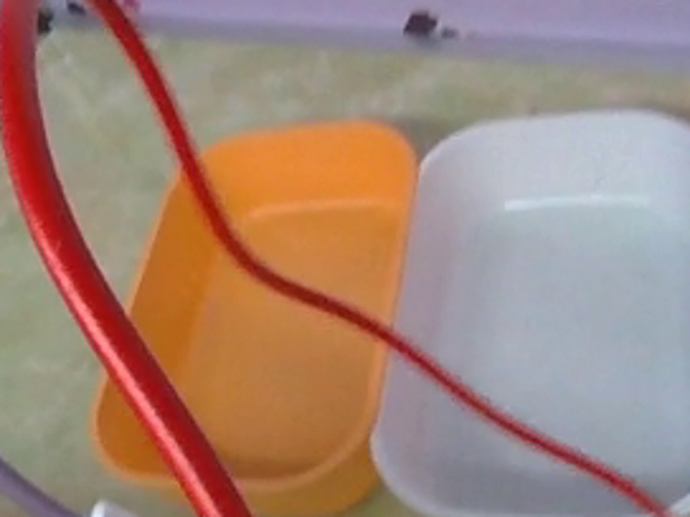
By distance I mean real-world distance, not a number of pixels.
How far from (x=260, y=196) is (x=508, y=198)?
0.163m

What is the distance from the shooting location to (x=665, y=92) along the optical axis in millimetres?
646

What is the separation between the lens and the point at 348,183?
63.8 centimetres

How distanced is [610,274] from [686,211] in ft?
0.177

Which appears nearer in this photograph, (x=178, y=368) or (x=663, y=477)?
(x=663, y=477)

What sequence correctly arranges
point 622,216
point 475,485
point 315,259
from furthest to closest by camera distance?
point 315,259 > point 622,216 > point 475,485

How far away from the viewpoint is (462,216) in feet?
1.984

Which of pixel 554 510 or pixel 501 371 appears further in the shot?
pixel 501 371

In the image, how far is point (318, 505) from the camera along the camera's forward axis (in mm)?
503

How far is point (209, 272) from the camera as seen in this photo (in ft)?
2.108

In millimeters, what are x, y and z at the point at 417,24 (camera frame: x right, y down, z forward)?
(55, -181, 770)

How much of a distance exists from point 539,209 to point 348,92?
0.626 feet

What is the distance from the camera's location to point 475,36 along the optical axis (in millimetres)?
750

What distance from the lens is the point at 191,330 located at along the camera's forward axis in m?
0.617

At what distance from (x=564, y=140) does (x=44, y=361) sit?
362mm

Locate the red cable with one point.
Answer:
(148, 396)

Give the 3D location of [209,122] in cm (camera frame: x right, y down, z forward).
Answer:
(-10.4, -10.3, 75.3)

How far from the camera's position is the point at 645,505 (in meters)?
0.477
